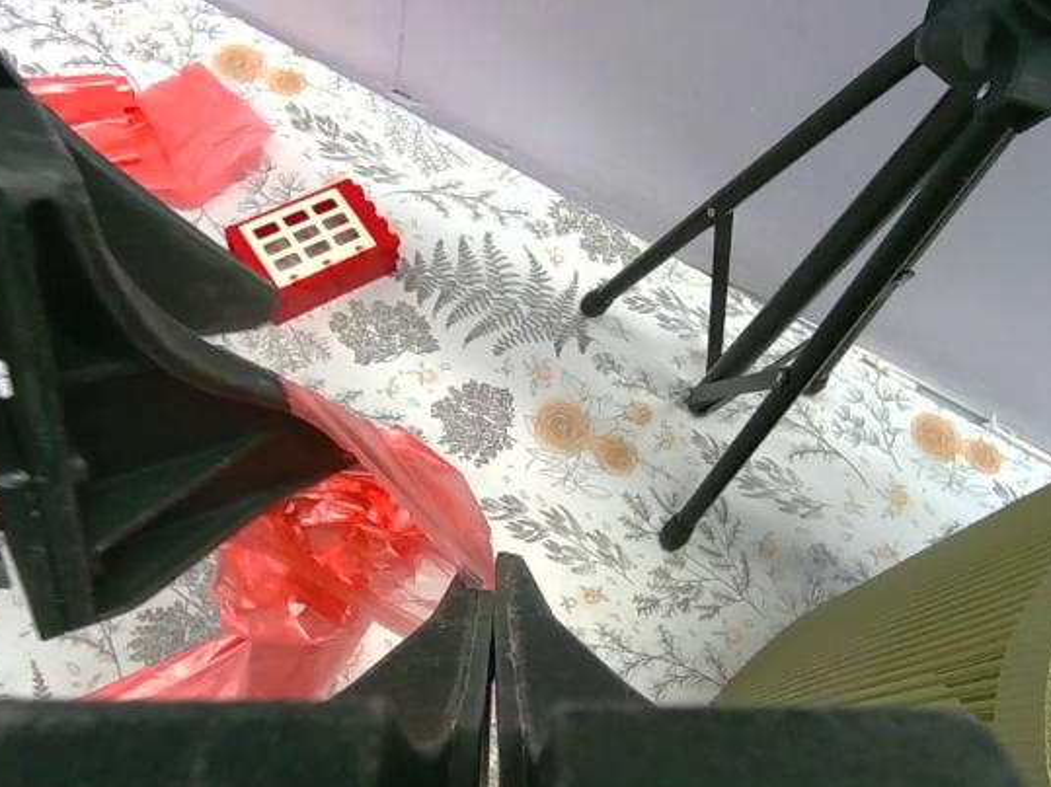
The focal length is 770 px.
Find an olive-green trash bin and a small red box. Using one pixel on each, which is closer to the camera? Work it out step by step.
Olive-green trash bin: at (997, 626), depth ≈ 22.7 cm
Small red box: at (326, 242), depth ≈ 51.1 cm
Compare the depths: 22.7 < 51.1
Closer to the camera: olive-green trash bin
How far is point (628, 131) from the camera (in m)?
0.55
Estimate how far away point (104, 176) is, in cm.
17.4
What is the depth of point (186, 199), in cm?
54.1
